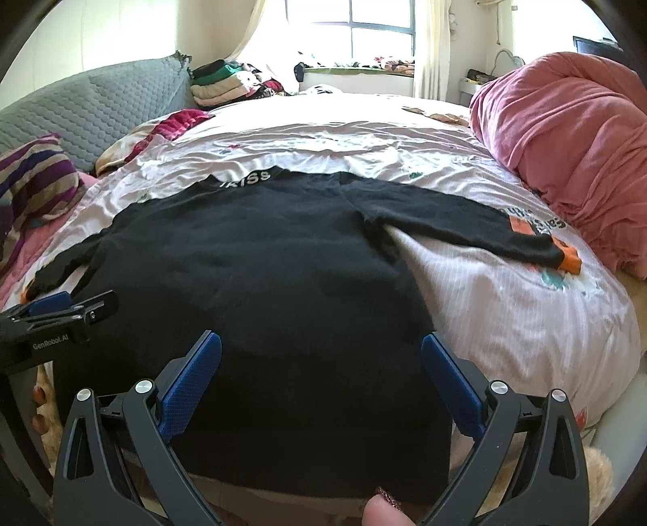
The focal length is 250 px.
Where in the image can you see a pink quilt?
(566, 142)

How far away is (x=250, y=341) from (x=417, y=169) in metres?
0.419

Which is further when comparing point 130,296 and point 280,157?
point 280,157

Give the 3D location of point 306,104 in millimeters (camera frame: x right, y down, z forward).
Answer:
(-80, -859, 1123)

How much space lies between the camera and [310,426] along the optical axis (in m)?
0.141

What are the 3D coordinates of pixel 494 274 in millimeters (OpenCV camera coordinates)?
(174, 9, 206)

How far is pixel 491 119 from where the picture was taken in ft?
1.510

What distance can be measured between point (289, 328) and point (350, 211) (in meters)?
0.178

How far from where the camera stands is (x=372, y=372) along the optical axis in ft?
0.534

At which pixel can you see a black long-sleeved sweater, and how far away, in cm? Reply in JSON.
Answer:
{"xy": [251, 275], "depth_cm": 23.8}

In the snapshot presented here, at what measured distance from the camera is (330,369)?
6.59 inches

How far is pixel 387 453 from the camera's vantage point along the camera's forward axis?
125mm

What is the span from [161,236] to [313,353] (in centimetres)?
28.3

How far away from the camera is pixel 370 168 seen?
433mm

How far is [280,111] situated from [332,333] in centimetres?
118.0

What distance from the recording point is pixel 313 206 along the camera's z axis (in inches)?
13.21

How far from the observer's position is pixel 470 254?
22.9cm

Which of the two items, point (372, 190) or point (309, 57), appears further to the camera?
point (309, 57)

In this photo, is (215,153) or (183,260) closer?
(183,260)
